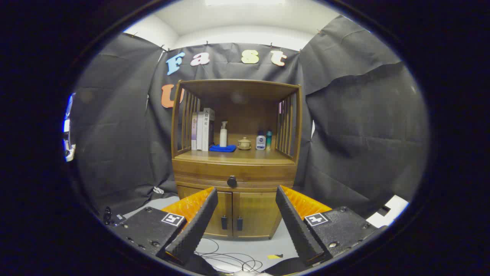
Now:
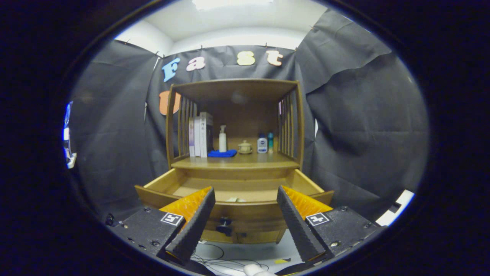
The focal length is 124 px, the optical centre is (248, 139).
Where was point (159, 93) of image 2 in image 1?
[161, 86]
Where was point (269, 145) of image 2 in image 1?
[267, 143]
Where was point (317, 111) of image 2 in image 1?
[315, 113]
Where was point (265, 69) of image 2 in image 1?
[268, 68]
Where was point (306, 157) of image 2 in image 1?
[301, 156]
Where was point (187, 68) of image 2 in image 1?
[191, 63]
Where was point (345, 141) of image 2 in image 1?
[339, 143]
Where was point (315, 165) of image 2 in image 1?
[310, 165]
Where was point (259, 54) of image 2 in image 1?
[263, 53]
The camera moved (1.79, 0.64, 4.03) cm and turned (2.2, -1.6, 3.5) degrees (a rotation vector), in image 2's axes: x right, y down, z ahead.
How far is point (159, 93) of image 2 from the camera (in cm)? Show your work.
Match in image 1: (161, 86)
Lens distortion: too large to triangulate
Depth ≈ 102.4 cm
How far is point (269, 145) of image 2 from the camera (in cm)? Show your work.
Match in image 1: (267, 143)
Lens distortion: small
Corrected for the turn = (267, 143) rotated by (-2.2, 1.6, -3.5) degrees = (271, 147)
Disparity in x = 271 - 269 = 2 px, too small to triangulate
Depth ≈ 77.1 cm
